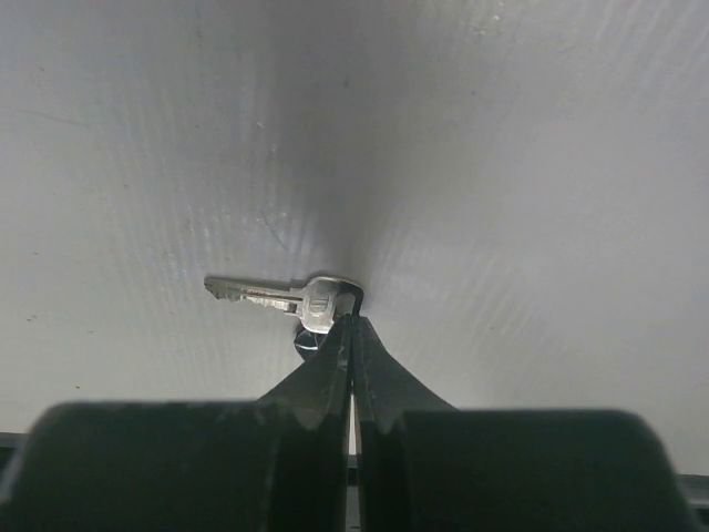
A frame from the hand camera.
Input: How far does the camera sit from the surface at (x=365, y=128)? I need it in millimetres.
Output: 109 millimetres
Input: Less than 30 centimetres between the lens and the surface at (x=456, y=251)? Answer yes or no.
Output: Yes
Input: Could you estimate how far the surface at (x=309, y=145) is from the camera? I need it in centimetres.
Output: 11 centimetres
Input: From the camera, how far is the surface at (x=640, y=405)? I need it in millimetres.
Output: 206 millimetres
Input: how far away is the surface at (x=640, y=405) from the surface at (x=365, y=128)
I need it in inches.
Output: 8 inches
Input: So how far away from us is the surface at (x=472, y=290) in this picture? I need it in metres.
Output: 0.15 metres
